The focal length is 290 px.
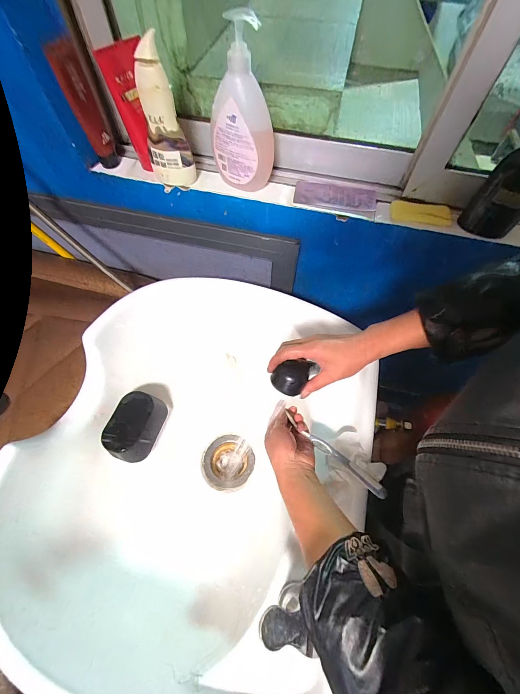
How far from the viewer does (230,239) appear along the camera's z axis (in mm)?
567

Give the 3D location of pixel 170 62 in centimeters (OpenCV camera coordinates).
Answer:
(-14.9, -47.4, 48.5)

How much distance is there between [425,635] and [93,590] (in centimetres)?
44.5

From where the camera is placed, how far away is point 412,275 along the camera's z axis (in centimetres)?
54.6

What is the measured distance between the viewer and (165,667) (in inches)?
14.15

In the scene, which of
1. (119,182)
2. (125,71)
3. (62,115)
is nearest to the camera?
(125,71)

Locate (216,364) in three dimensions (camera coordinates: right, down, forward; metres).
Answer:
(-0.101, 0.040, 0.673)

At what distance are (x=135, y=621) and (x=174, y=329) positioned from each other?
0.47 m

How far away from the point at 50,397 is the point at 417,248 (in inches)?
29.12

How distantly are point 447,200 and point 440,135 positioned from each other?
0.351ft

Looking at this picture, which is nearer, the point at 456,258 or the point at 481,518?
the point at 481,518

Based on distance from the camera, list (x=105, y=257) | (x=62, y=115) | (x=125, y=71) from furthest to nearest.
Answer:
(x=105, y=257) > (x=62, y=115) > (x=125, y=71)

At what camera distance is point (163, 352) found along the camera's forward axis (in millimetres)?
630

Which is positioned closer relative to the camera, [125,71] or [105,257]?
[125,71]

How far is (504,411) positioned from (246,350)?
512 millimetres

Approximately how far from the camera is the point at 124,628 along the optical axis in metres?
0.39

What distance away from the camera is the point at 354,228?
0.50 meters

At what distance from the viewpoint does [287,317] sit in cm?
60.0

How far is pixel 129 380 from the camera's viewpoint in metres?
0.60

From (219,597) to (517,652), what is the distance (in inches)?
17.36

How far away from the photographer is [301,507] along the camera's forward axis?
1.031ft

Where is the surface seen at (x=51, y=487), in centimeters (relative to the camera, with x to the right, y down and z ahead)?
(-34.0, 22.8, 47.2)

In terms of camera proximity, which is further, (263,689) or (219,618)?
(219,618)
